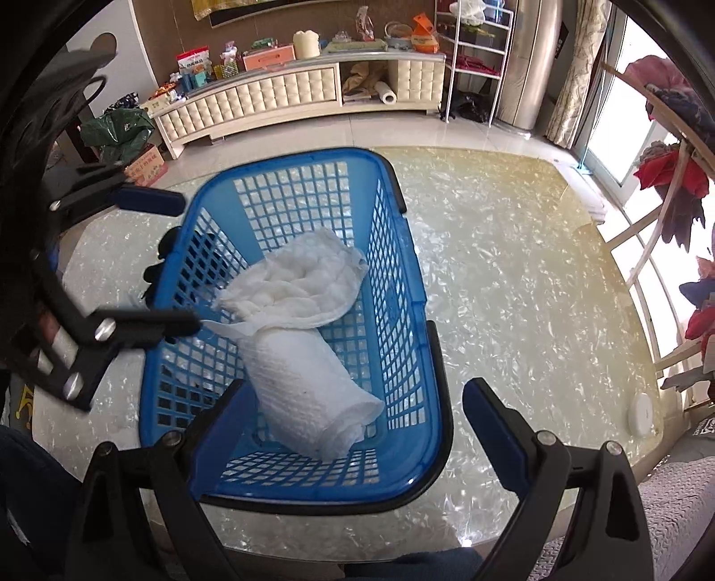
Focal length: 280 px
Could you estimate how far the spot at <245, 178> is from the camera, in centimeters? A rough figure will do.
Looks like 22 centimeters.

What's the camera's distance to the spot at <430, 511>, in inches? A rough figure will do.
Looks like 8 inches.

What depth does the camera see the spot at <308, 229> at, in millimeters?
Estimated at 290 millimeters.

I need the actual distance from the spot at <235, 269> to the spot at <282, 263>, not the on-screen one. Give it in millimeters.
~53 millimeters

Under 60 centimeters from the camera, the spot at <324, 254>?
yes

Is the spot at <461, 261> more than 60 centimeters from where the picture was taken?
no

